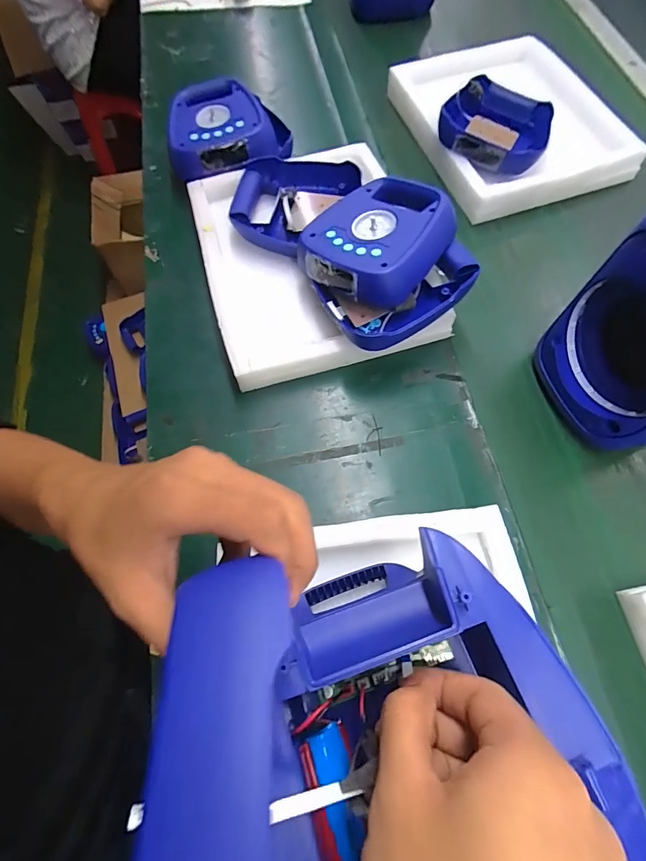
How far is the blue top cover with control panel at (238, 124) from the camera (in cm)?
61.1
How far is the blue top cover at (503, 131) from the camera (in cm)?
64.5
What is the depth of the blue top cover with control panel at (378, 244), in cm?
48.4
